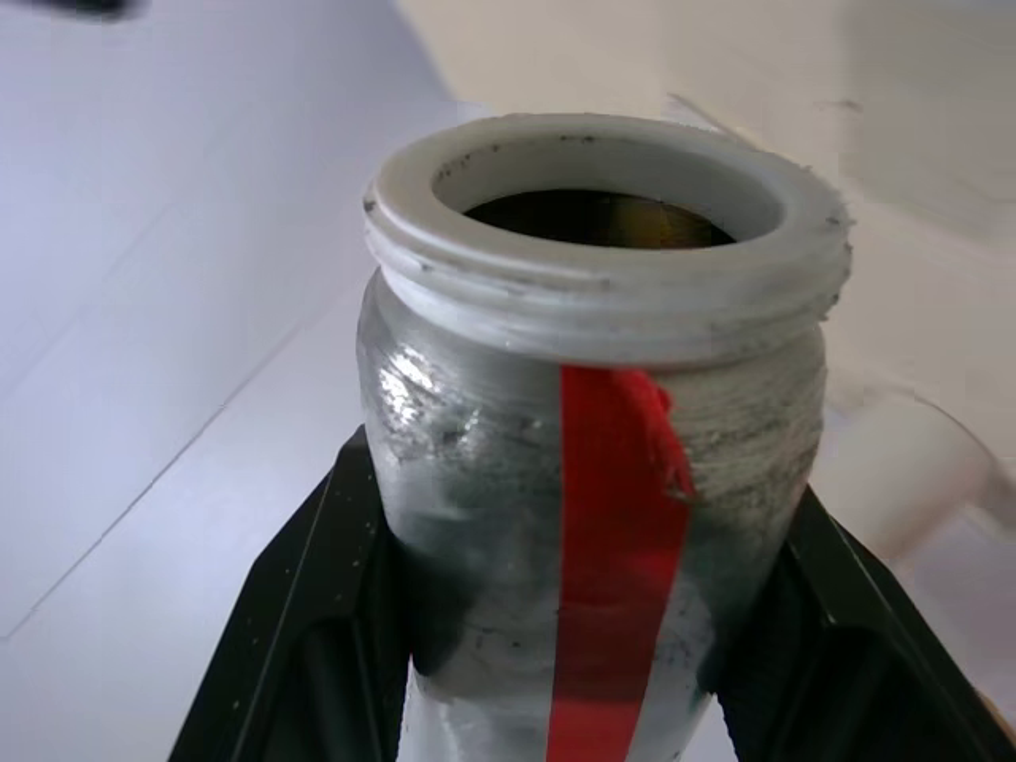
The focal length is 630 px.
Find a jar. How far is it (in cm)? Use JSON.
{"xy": [481, 316], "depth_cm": 5.2}
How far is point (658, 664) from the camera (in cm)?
6.5
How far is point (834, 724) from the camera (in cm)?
6.2
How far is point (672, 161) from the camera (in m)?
0.07
